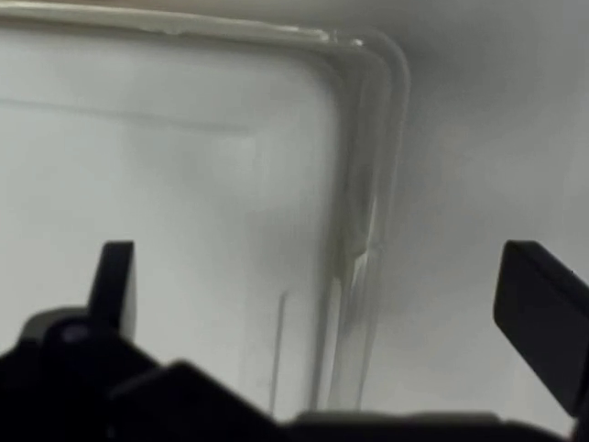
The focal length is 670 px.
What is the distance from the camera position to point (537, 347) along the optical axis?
6.02 inches

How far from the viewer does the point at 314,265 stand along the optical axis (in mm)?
202

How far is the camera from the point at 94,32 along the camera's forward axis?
0.186 meters

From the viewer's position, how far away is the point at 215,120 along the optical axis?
0.188 m

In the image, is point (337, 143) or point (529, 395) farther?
point (529, 395)

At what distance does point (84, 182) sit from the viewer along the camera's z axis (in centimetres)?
20.1

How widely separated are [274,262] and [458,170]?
131 millimetres

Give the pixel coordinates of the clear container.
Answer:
(376,124)

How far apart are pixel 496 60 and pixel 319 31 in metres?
0.072

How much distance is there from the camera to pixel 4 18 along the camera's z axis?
19.1cm

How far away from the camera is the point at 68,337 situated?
4.32 inches

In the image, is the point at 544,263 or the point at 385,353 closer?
the point at 544,263

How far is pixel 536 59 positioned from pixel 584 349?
17.8 centimetres

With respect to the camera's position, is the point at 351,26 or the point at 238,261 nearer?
the point at 238,261

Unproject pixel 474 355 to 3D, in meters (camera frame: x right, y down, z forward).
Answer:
(0.083, 0.063, 0.338)

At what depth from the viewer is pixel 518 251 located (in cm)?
16.0

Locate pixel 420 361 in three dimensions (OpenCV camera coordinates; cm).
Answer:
(5.9, 6.8, 34.3)

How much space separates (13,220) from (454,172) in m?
0.187
